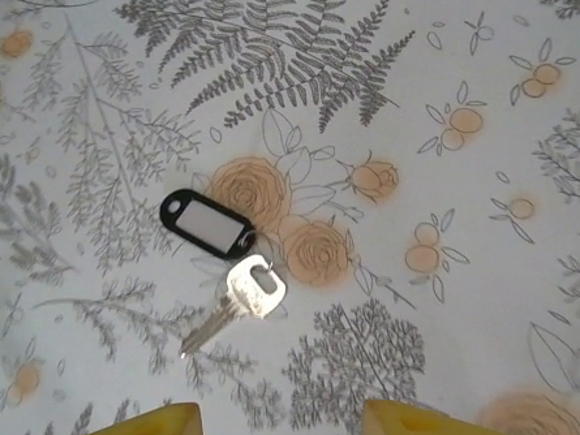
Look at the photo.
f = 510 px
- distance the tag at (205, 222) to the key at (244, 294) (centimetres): 4
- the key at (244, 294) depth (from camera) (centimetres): 21
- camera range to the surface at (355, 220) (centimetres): 21
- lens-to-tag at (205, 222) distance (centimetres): 23
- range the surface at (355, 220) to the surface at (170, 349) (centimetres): 10
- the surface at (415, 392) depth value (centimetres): 19
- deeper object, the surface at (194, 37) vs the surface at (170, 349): surface at (194, 37)
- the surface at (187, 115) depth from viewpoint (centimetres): 25
